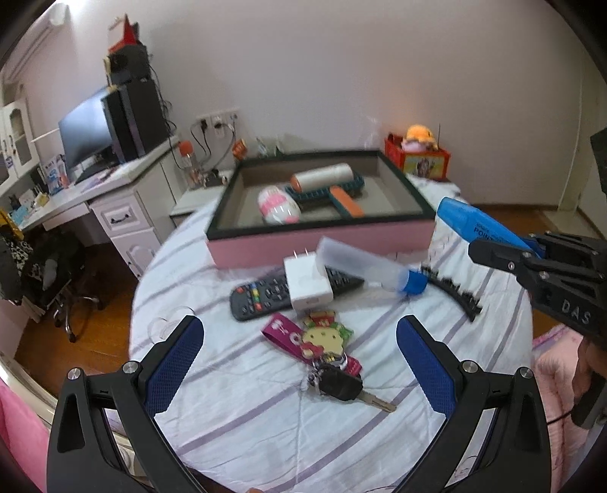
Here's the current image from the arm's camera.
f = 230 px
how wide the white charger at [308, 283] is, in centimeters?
About 3.9 centimeters
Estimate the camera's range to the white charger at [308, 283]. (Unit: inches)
About 8.5 inches
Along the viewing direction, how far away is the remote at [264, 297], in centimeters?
About 23.9 centimeters
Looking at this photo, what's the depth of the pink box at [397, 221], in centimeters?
About 24.7 centimeters
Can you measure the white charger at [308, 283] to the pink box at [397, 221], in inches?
About 4.9 inches
